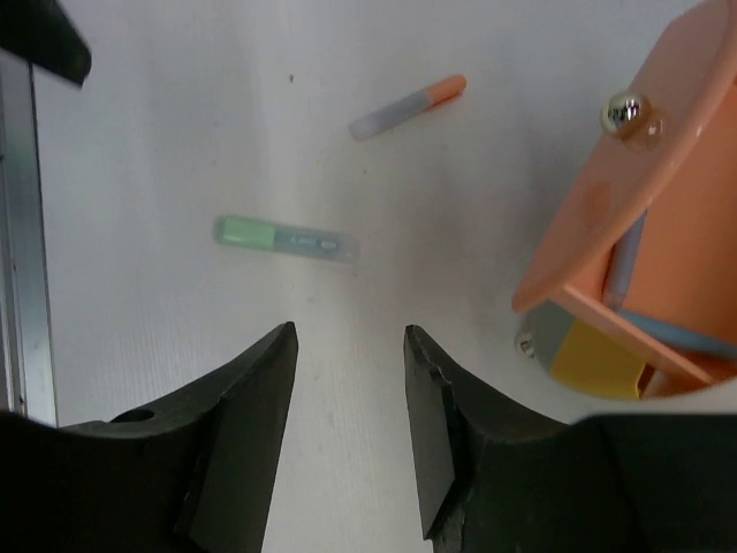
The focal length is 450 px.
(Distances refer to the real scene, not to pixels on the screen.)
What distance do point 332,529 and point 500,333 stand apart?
8.89 inches

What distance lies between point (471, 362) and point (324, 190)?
0.20 meters

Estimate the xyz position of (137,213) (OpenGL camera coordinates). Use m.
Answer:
(-0.191, 0.057, -0.370)

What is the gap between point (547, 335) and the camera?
37.4 cm

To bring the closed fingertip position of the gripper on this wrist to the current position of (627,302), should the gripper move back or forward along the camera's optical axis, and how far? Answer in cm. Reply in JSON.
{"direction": "forward", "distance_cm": 8.4}

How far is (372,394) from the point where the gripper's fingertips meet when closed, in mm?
256

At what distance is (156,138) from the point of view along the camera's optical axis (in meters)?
0.38

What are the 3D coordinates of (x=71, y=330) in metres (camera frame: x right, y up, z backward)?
(-0.234, -0.037, -0.352)

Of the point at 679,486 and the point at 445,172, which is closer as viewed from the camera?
the point at 679,486

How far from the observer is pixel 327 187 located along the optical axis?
0.40 metres

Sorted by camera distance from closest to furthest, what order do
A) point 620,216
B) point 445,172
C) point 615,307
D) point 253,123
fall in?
1. point 620,216
2. point 615,307
3. point 253,123
4. point 445,172

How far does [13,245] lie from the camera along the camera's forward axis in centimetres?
35.6

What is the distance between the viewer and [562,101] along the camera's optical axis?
0.46 m

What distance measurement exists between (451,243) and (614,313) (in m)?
0.21

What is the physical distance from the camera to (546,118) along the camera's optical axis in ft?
1.48

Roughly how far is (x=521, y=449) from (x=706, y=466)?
0.01 metres

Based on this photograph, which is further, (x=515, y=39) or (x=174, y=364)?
(x=515, y=39)

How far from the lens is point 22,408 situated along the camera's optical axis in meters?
0.35

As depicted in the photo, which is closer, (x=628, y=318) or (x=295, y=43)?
(x=628, y=318)

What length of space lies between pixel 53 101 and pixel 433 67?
0.33m

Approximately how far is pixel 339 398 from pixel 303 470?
66 mm

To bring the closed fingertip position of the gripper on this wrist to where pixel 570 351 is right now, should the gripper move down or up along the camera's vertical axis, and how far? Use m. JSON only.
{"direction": "down", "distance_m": 0.033}

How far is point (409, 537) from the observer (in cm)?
38.5

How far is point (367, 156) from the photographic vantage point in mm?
412

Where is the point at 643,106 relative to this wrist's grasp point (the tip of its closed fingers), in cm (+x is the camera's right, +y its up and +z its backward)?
(13.8, 10.1, -6.5)

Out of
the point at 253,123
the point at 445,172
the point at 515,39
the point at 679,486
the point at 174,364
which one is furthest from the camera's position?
the point at 515,39

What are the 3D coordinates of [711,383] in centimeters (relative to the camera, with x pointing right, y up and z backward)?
(16.5, -4.8, -21.4)
